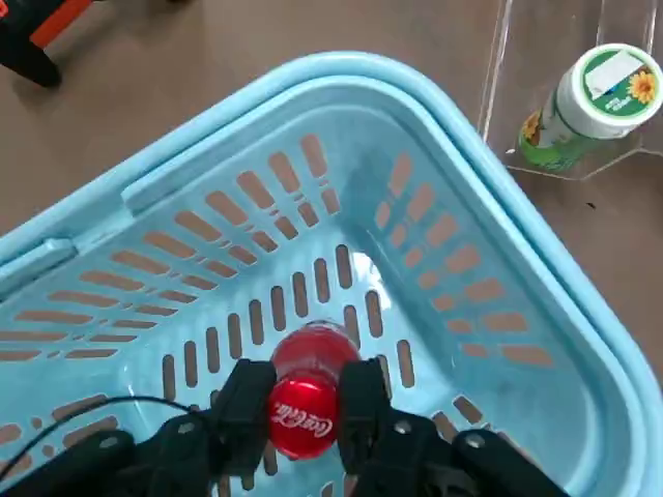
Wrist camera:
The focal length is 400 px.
Of the spot at pixel (x=24, y=150) and the spot at pixel (x=426, y=351), which is a longer way from the camera? Answer: the spot at pixel (x=24, y=150)
What's the depth of the bottled Coca-Cola near (x=307, y=399) in this frame? Answer: 124 mm
Let me know whether the spot at pixel (x=247, y=296) is farther from the camera than 800 mm. (Y/N) Answer: N
Quick one: depth of the spot at pixel (x=125, y=375)? Answer: 337 mm
So how far is the spot at pixel (x=24, y=150) from the bottled Coca-Cola near (x=307, y=399)? Answer: 417 mm
Report the depth value at the spot at pixel (x=483, y=353). Answer: 260 mm
I want to know how far the spot at pixel (x=180, y=242) is from the camera. Answer: 228 mm
Along the viewing direction, how far away is the spot at pixel (x=226, y=30)? Answer: 388 mm
